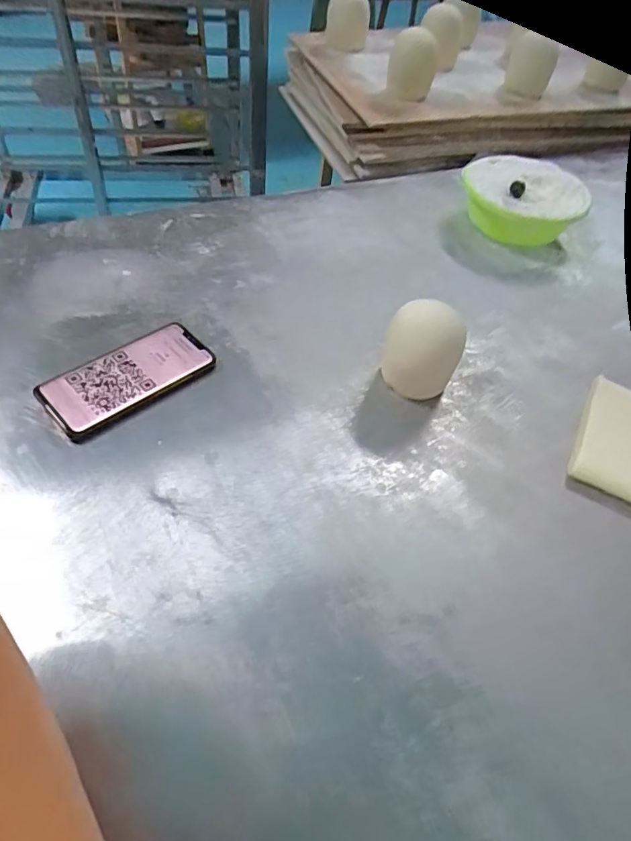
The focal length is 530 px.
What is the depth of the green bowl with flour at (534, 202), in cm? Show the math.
Edge pixels: (466, 199), (591, 199)
Physical size across the line of sight ≈ 17.4 cm
Apparent size = 591 - 466 = 125 px
Distance from the camera = focal length * physical size / apparent size = 530 * 17.4 / 125 = 73.8 cm
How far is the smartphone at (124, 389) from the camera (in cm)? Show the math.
Edge pixels: (51, 417), (202, 342)
Physical size across the line of sight ≈ 16.2 cm
Apparent size = sqrt((202 - 51)^2 + (417 - 342)^2) = 169 px
Distance from the camera = focal length * physical size / apparent size = 530 * 16.2 / 169 = 50.8 cm
